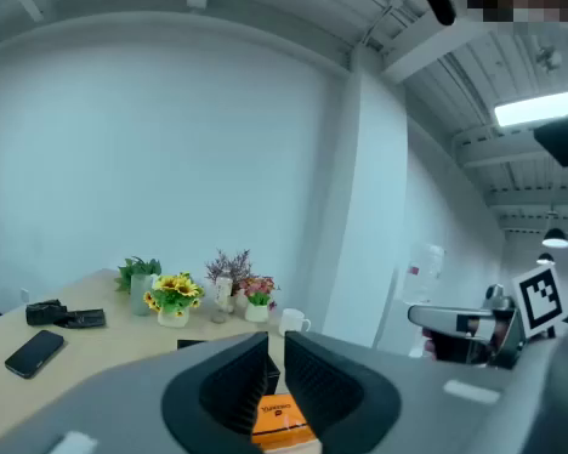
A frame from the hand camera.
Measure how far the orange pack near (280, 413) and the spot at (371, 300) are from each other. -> 109.2 centimeters
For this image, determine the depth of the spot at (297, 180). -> 121.9 centimeters
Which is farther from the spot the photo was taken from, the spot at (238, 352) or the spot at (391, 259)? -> the spot at (391, 259)
